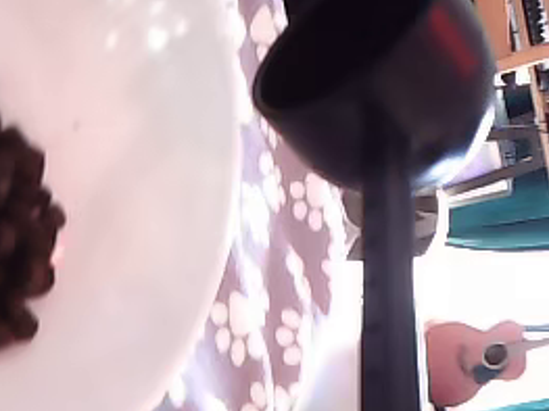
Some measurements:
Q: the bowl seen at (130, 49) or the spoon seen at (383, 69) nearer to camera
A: the spoon
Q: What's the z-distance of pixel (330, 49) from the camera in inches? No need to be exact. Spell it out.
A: eight inches
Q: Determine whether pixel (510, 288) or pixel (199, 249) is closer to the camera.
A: pixel (199, 249)
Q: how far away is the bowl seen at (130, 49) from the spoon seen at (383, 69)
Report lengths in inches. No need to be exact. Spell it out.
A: four inches
